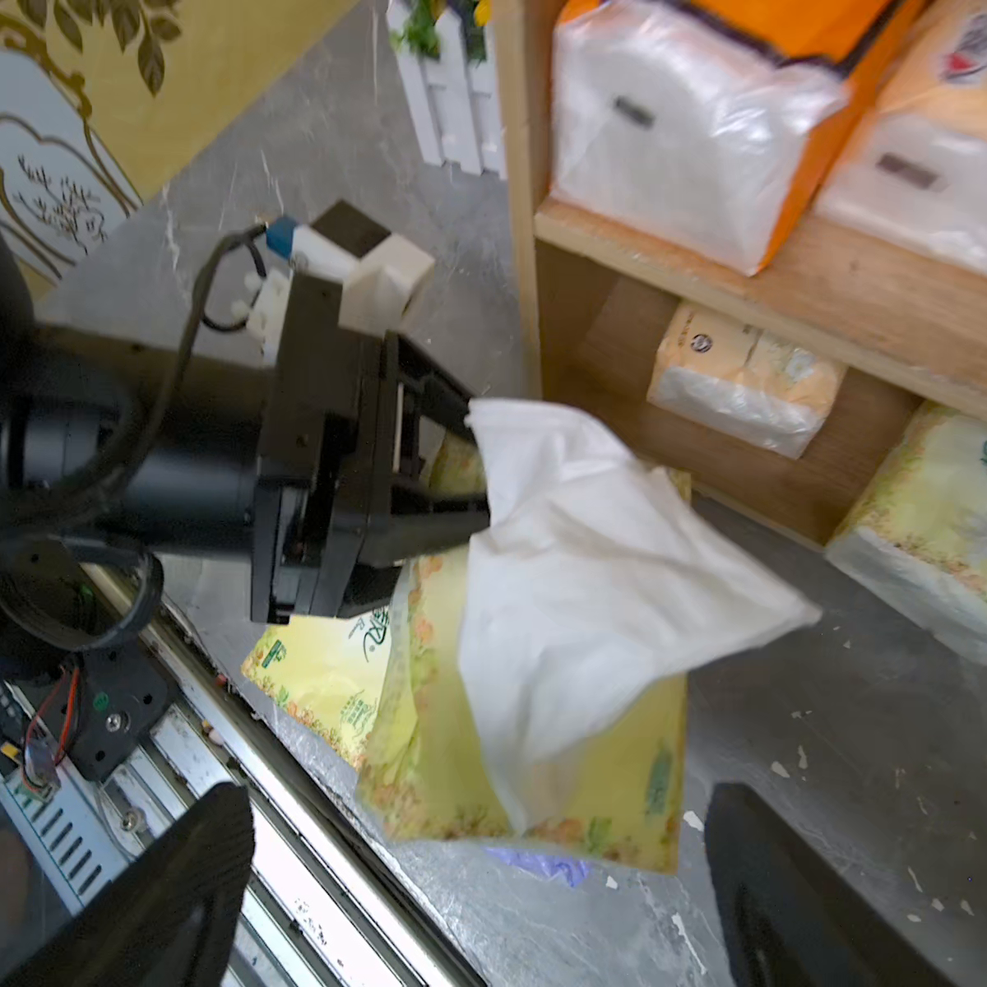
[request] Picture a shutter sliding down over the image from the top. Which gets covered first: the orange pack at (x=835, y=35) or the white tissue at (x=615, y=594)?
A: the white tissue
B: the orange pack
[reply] B
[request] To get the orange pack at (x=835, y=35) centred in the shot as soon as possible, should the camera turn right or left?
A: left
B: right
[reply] B
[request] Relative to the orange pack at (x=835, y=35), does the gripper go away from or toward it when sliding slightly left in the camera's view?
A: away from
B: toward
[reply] A
